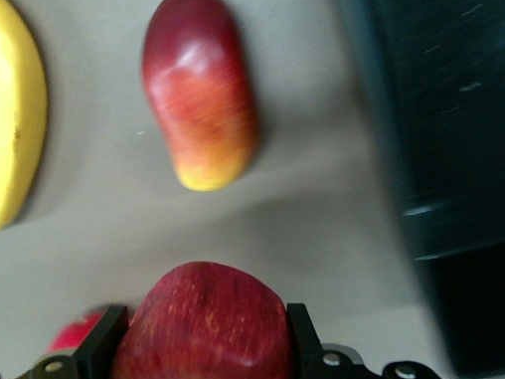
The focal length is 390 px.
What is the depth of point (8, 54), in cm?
23.5
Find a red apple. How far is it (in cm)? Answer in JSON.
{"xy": [207, 344], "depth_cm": 11.9}
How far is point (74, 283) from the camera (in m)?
0.327
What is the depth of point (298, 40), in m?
0.243
